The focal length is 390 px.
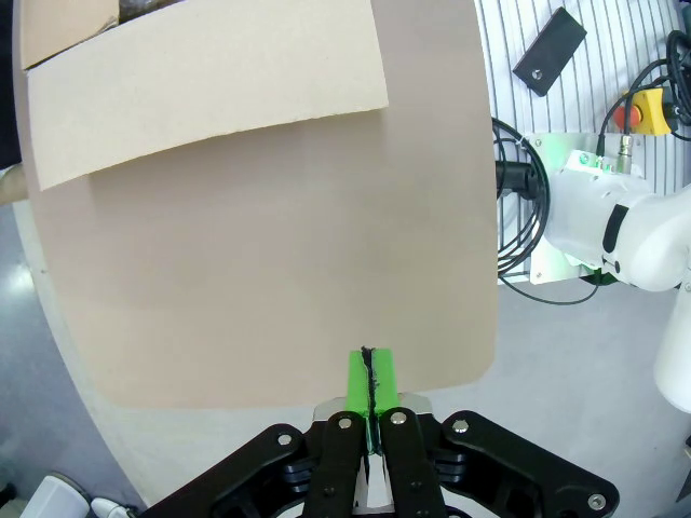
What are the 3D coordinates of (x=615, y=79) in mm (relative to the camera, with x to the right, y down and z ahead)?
(451, -306, 481)

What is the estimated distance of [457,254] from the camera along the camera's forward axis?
433mm

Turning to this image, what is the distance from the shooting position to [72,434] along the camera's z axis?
1704 mm

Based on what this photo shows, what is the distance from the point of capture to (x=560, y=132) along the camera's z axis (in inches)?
20.28

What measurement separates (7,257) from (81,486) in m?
1.603

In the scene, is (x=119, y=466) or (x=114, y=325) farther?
(x=119, y=466)

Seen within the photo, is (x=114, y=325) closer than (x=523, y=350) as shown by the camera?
Yes

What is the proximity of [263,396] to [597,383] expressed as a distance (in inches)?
63.80

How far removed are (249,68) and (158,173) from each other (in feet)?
0.661

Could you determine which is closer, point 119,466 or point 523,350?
point 523,350

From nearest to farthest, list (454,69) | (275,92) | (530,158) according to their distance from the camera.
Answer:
(275,92) < (454,69) < (530,158)

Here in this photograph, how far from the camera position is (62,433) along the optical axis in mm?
1710

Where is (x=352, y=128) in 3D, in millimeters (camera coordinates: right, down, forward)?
(9, -140, 390)

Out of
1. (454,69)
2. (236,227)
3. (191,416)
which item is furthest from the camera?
(191,416)

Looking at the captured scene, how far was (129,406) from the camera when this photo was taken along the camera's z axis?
20.34 inches

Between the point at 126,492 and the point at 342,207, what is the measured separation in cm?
244.3

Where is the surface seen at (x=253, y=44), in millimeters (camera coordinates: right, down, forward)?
(-69, -168, 262)

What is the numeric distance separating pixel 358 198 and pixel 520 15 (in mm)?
398

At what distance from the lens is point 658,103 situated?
0.418 meters

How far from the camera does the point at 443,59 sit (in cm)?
36.3

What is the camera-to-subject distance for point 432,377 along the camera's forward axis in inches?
19.27

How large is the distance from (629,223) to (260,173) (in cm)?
41.2

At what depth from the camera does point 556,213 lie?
508 mm
